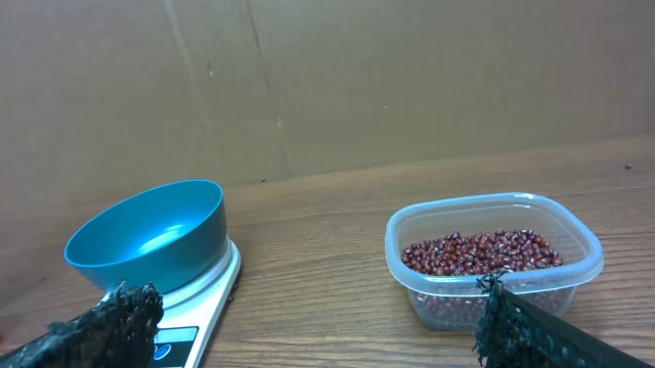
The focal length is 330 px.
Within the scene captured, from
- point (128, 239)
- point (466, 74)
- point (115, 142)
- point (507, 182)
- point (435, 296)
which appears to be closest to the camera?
point (435, 296)

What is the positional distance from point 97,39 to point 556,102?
2.586ft

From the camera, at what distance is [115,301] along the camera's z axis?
7.8 centimetres

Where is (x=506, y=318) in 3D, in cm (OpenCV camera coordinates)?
(4.6, 3.5, 8.4)

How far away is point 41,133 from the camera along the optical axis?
67.9 centimetres

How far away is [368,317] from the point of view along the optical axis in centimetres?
31.5

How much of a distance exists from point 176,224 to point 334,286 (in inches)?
9.08

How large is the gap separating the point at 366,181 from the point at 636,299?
14.32 inches

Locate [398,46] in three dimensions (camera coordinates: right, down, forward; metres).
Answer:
(0.118, -0.217, 0.529)

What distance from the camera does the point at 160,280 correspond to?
12.58 inches

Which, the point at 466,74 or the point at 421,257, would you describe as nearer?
the point at 421,257

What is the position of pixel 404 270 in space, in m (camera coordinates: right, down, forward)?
(0.062, 0.069, 0.259)

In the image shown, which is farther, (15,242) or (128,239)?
(15,242)

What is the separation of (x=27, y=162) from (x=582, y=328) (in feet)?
3.21

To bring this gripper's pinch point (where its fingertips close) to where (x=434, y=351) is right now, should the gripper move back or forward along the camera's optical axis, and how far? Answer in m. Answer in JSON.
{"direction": "forward", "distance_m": 0.177}

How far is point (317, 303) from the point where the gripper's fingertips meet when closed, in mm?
265

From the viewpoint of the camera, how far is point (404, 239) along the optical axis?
33.3cm

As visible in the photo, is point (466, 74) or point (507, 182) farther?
point (466, 74)

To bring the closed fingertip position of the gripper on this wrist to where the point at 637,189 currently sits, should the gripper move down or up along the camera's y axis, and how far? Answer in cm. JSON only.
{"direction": "up", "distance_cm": 2.6}

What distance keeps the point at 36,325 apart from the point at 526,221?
0.56m

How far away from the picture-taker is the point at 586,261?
0.23m

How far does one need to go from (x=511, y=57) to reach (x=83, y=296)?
703mm

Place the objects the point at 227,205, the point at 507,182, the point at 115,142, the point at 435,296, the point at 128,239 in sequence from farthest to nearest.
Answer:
the point at 115,142
the point at 227,205
the point at 507,182
the point at 128,239
the point at 435,296

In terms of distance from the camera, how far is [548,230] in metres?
0.30

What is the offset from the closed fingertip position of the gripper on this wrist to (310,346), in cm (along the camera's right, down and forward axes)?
(-1.3, 11.3, 20.4)

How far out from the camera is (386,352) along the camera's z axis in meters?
0.28

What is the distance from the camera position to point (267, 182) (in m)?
0.65
